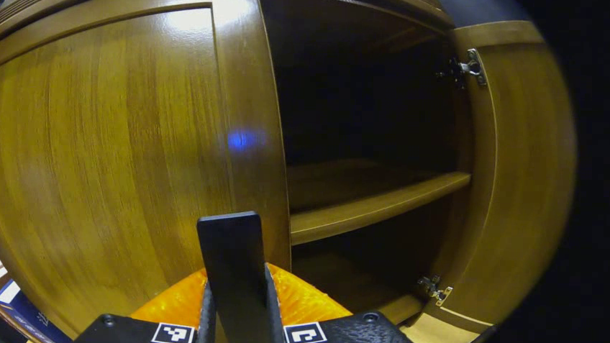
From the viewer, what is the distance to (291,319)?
7.6cm

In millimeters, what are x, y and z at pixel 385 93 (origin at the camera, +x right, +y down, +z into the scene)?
(153, -153, 377)

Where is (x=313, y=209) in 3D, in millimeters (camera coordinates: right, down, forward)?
(9, 37, 194)

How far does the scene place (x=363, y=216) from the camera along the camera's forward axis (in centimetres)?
17.6

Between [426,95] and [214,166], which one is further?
[426,95]

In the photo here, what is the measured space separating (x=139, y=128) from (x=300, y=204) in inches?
6.03

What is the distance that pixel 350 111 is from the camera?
0.480 metres

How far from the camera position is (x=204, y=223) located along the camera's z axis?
9.9 cm

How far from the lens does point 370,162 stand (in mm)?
403

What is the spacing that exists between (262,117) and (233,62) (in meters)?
0.041

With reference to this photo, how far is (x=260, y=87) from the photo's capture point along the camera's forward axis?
0.123 metres

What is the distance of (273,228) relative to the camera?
13.9 centimetres

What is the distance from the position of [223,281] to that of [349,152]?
0.431 metres

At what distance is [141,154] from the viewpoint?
0.103m

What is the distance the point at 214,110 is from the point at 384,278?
48.6 centimetres

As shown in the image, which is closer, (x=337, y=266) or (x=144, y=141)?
(x=144, y=141)

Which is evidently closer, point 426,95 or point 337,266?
point 426,95

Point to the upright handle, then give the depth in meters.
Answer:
(233, 274), 0.104 meters
